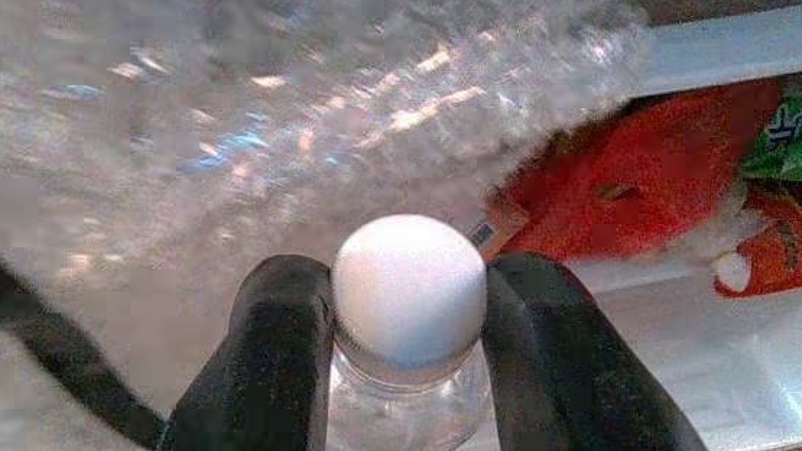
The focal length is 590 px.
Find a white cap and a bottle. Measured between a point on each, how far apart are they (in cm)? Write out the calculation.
White cap: at (408, 275), depth ≈ 9.3 cm
Bottle: at (408, 378), depth ≈ 9.3 cm
Gap in the image plane ≈ 1.6 cm
Depth gap = 9.3 - 9.3 = 0.0 cm
Straight-line distance = sqrt(gap in the image plane^2 + depth gap^2) = sqrt(1.6^2 + 0.0^2) = 1.6 cm
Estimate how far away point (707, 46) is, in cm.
23.4
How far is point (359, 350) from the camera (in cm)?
9.2
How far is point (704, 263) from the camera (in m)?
0.392
